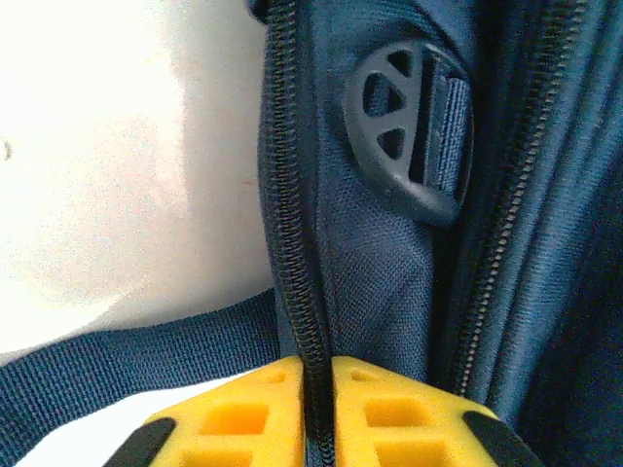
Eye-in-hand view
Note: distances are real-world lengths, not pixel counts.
Determine the distance from the spot at pixel (x=46, y=405) to the spot at pixel (x=75, y=386). 8 mm
Determine the distance from the spot at pixel (x=405, y=130) to the spot at pixel (x=432, y=100). 13 mm
Determine the distance from the spot at pixel (x=392, y=169) to the spot at pixel (x=181, y=305). 74 mm
